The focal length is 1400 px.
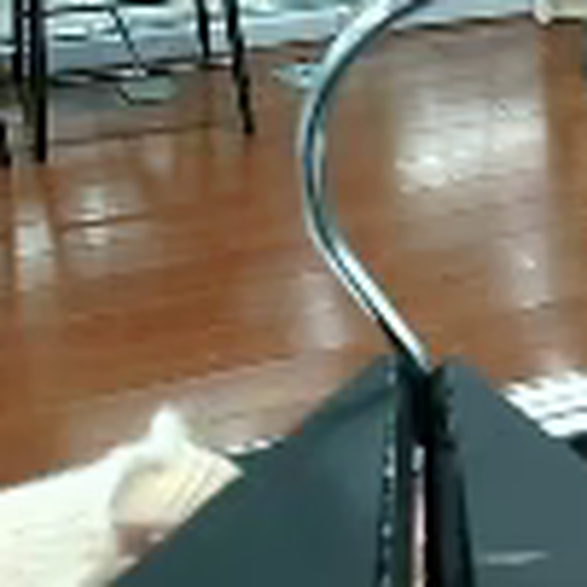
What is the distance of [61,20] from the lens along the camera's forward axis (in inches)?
123.76

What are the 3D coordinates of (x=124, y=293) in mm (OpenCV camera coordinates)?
(-277, -1, 2318)

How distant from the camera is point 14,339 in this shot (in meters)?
2.198

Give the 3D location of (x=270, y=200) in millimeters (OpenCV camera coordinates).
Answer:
(-43, -174, 2604)

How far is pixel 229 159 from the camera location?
2739 millimetres

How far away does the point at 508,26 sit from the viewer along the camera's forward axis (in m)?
3.415

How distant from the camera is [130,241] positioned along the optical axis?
246.3 centimetres

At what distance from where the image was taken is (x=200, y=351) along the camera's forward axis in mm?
2172

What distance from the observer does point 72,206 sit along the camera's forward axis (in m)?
2.568

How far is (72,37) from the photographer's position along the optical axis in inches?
123.96

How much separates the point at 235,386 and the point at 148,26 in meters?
1.346

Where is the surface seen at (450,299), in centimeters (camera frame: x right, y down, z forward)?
(26.1, 1.0, 231.2)

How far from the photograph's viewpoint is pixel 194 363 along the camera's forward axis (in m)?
2.143
